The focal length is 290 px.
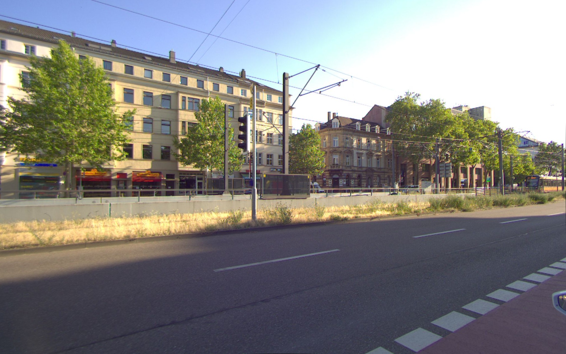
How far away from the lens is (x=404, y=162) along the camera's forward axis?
239 ft

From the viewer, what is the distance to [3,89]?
30.0 meters

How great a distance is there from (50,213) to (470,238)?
13118 mm

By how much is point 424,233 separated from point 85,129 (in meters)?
31.3

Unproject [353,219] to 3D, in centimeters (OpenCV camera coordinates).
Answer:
(263, 150, 1123)

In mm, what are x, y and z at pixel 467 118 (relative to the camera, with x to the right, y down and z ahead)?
(43490, -13994, 69271)

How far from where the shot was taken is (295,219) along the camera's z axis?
32.8 ft

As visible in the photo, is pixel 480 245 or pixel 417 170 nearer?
pixel 480 245

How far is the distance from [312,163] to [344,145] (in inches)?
770

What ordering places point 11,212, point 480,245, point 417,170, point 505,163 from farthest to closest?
point 417,170
point 505,163
point 11,212
point 480,245

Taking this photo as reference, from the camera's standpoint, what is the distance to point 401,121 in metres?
60.2

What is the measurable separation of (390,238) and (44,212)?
11.1m

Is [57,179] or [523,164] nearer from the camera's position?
[57,179]

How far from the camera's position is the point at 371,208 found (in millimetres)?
12813

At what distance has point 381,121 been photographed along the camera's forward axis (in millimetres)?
74218

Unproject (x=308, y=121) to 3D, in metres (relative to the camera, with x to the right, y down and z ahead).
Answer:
(3.57, -8.42, 44.63)

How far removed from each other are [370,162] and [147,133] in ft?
153

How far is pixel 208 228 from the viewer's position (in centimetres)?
810

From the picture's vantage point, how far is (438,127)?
57.0 meters

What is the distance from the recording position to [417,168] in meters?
75.7

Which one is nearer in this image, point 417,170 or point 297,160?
point 297,160

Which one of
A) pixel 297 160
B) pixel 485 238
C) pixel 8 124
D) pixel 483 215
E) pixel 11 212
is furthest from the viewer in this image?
pixel 297 160

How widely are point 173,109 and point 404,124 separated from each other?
4477cm
